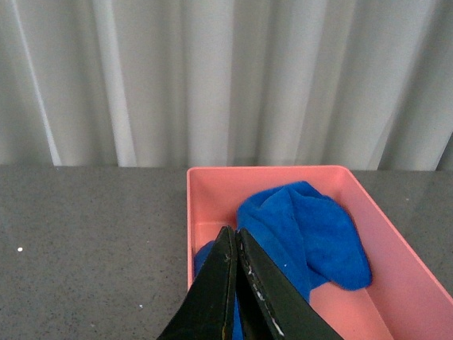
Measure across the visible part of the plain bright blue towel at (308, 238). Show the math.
Physical size ≈ 17.8 cm
Endpoints: (263, 191), (357, 288)
Apparent size = √((357 - 263)² + (288 - 191)²) = 135 px
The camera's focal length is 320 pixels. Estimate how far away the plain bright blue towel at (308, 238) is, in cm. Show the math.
Distance from the camera = focal length × physical size / apparent size = 320 × 17.8 / 135 = 42.2 cm
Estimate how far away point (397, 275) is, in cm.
35.6
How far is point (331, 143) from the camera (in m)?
0.69
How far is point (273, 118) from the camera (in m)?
0.62
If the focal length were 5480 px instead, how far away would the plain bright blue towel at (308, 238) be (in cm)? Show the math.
Distance from the camera = focal length × physical size / apparent size = 5480 × 17.8 / 135 = 722.5 cm
